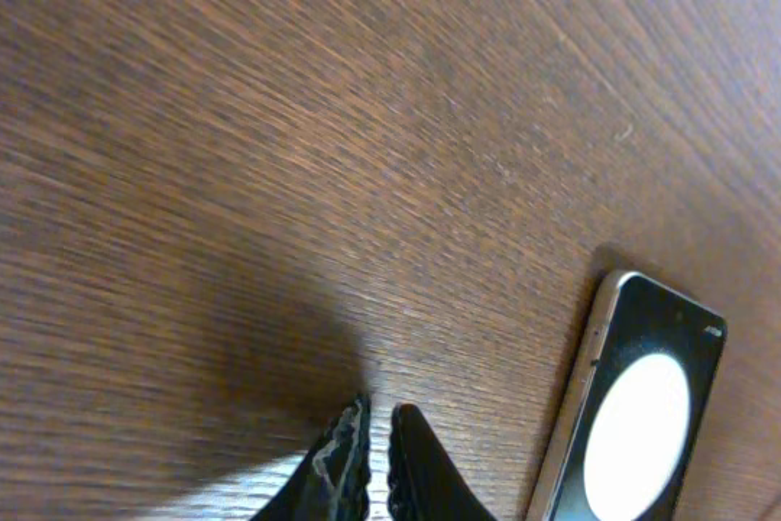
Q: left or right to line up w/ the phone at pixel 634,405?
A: Right!
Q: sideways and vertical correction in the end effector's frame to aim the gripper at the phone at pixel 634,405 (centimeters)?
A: You'd move 7.7 cm right and 3.1 cm down.
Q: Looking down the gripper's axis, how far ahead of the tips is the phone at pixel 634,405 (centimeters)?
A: 3.9 cm ahead.
